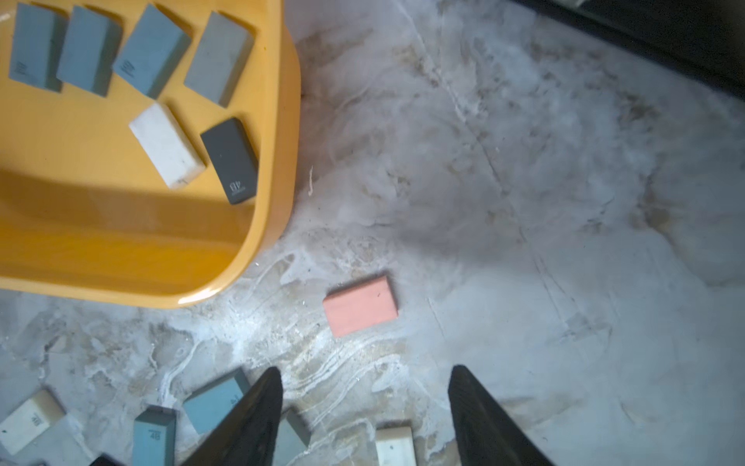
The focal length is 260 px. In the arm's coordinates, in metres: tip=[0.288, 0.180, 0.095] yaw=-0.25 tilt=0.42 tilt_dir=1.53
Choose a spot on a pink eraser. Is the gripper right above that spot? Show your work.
Pink eraser: at (359, 305)
Spot straight below the gripper: (378, 311)
Offset right in the picture ~ -0.012 m
Offset up in the picture ~ 0.003 m
Picture right, in the arm's axes = (cos(yaw), sin(yaw)) = (cos(-0.25), sin(-0.25)) = (0.969, -0.247)
Picture up, in the arm's axes = (-sin(yaw), cos(yaw)) = (0.247, 0.969)
Move = offset right * picture right + offset up * picture up = -0.012 * (0.969, -0.247) + 0.003 * (0.247, 0.969) = (-0.011, 0.006) m
Goal = tip + move = (0.288, 0.180) + (-0.011, 0.006) = (0.277, 0.186) m
Distance to move = sqrt((-0.011)**2 + 0.006**2) = 0.013 m
Lined up (within 0.02 m)? 0.013 < 0.02, so yes
